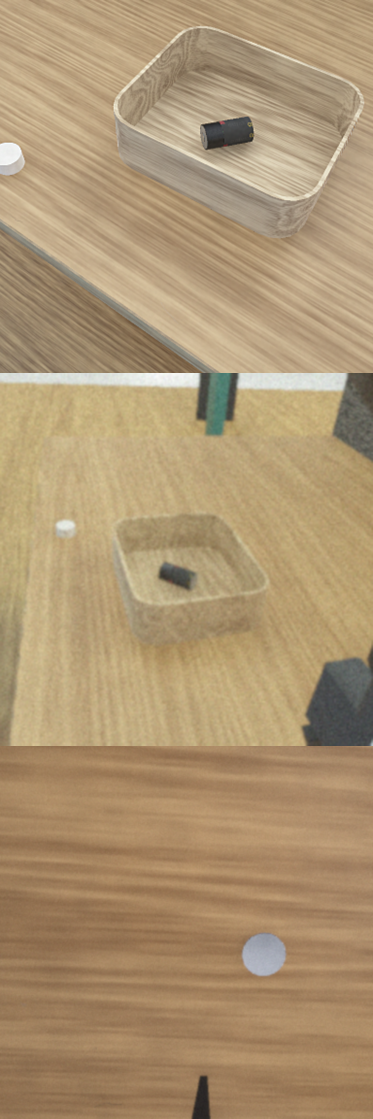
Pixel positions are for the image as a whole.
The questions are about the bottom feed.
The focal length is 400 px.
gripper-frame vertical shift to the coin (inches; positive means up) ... 0.3
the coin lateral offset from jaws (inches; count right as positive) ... -0.3
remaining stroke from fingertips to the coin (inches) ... 4.1
